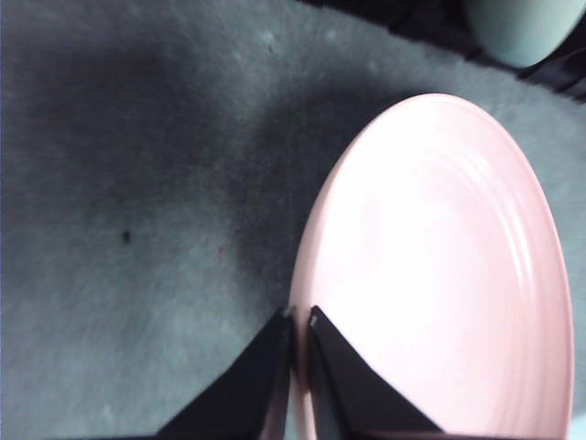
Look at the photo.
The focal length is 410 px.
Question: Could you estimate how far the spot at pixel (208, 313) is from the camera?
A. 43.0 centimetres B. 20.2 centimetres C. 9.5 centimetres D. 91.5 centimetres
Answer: B. 20.2 centimetres

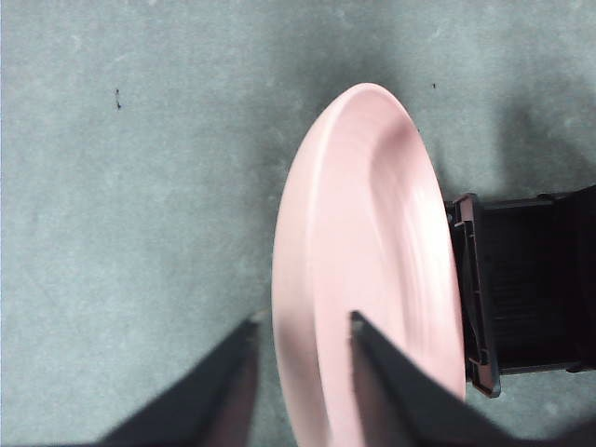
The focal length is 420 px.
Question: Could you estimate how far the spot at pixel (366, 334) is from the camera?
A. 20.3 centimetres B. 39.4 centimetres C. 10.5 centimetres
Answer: C. 10.5 centimetres

